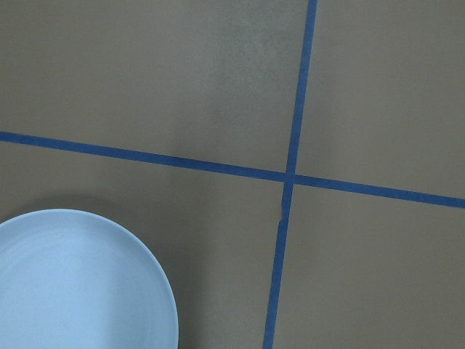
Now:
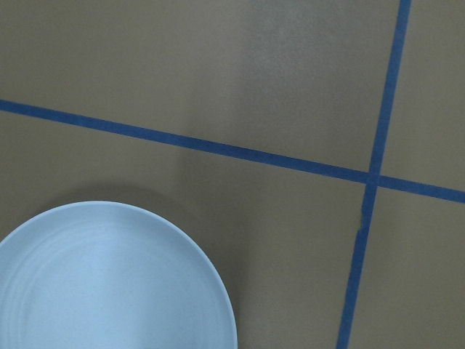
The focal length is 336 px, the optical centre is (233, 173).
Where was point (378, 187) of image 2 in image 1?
[294, 185]
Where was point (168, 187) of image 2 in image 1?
[117, 195]
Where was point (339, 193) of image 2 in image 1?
[263, 192]
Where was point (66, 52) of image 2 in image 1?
[22, 82]
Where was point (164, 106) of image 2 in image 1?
[111, 125]
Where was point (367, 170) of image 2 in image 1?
[284, 171]
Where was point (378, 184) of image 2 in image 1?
[294, 182]
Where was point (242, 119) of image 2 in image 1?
[179, 133]
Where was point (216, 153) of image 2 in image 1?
[158, 163]
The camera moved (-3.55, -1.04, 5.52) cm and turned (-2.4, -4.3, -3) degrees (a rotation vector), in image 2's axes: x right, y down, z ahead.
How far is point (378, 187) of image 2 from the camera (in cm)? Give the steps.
Match in image 1: (294, 185)
Lens distortion: small
With the camera's turn undone = (294, 185) rotated by (2.4, 4.3, 3) degrees = (320, 175)
Parallax in x = 320 - 378 = -58 px
Pixels from centre = 320 - 233 = 87 px
Depth = (focal length * move right - pixels from centre * move ahead) / parallax = (336 * (-3.55) - 87 * 5.52) / (-58) = (-1192.8 - 480.24) / (-58) = -1673.04 / (-58) = 28.8 cm
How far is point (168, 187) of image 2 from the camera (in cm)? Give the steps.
Match in image 1: (117, 195)
Lens distortion: small
With the camera's turn undone = (117, 195) rotated by (2.4, 4.3, 3) degrees = (144, 175)
Parallax in x = 144 - 168 = -24 px
Pixels from centre = 144 - 233 = -89 px
Depth = (focal length * move right - pixels from centre * move ahead) / parallax = (336 * (-3.55) - (-89) * 5.52) / (-24) = (-1192.8 - (-491.28)) / (-24) = -701.52 / (-24) = 29.2 cm
